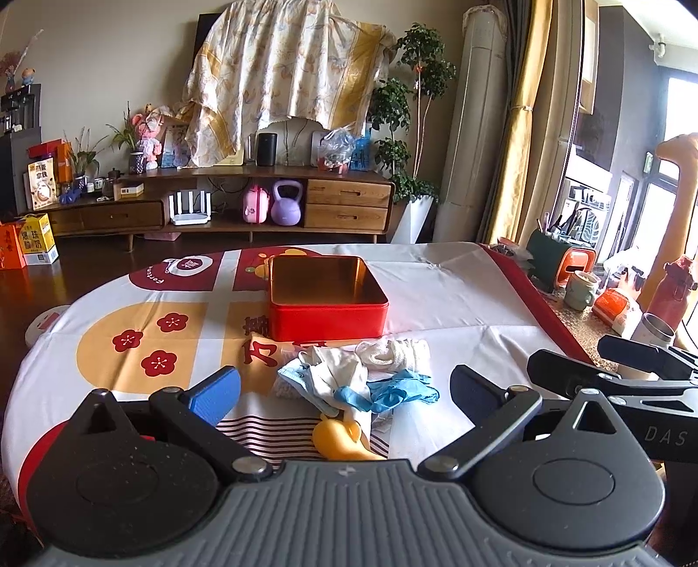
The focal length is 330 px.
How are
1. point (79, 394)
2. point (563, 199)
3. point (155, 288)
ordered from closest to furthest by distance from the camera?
1. point (79, 394)
2. point (155, 288)
3. point (563, 199)

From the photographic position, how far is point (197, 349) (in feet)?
1.423

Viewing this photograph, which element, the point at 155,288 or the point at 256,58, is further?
the point at 256,58

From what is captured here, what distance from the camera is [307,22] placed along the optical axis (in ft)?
4.643

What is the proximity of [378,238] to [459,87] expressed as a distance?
3.793 feet

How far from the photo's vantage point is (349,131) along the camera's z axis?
5.835ft

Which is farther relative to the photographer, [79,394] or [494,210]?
[494,210]

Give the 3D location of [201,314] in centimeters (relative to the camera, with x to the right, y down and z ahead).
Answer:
(-24.0, 4.0, 51.0)

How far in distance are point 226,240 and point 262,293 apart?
149.6 cm

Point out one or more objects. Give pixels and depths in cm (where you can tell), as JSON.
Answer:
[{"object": "empty red tin", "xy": [327, 297]}, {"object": "tabletop", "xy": [458, 297], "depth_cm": 66.8}, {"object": "blue glove", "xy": [392, 391], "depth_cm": 33.6}]

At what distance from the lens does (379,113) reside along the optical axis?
5.667 ft

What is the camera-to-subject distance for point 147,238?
71.27 inches

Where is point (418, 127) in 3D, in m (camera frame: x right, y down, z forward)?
(0.450, -1.007, 1.812)

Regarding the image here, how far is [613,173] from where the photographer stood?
179.2 centimetres

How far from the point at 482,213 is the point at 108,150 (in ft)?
8.178

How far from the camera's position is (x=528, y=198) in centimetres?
171.9

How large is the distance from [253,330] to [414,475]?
0.460 m

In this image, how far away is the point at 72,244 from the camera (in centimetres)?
164.4
